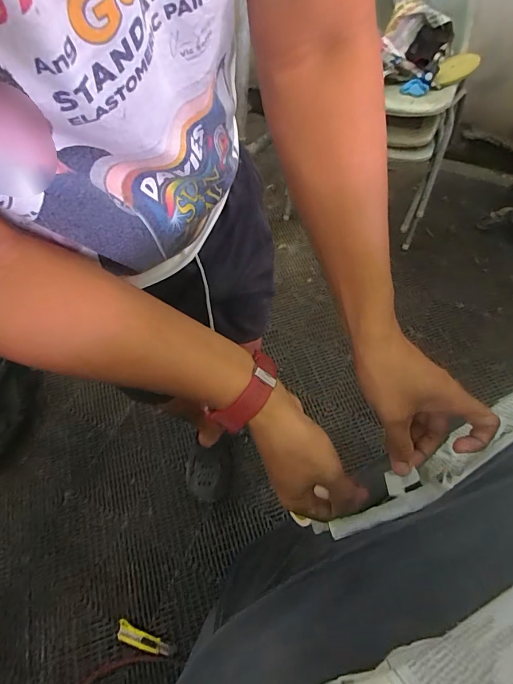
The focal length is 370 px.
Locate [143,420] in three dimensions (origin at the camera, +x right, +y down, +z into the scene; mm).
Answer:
(-378, 264, 1257)

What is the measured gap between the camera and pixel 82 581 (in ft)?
3.37

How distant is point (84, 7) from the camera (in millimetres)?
175

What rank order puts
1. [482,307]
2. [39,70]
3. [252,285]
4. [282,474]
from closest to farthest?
[39,70] → [282,474] → [252,285] → [482,307]

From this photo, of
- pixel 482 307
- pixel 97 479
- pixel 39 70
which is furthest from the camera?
pixel 482 307

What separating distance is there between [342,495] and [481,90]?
7.317 ft

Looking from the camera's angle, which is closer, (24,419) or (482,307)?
(24,419)

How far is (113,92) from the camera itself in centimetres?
21.5

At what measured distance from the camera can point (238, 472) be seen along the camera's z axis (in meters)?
1.12

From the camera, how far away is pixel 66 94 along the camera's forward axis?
0.655ft

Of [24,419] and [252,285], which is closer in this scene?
[252,285]

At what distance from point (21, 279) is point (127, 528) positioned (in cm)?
105.0

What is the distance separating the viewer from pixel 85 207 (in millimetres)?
257

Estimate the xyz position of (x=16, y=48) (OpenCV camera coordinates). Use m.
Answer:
(-0.111, -0.136, 0.173)

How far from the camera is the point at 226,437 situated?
1.17m

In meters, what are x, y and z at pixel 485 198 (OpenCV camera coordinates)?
(1.018, -0.637, 1.662)

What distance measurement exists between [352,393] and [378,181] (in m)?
1.06

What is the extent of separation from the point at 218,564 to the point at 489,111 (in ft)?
7.53

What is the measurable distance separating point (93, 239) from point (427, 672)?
0.31m

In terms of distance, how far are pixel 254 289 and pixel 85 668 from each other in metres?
1.03

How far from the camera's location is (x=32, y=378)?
4.050ft

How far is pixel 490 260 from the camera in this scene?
1524mm

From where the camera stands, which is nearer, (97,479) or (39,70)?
(39,70)
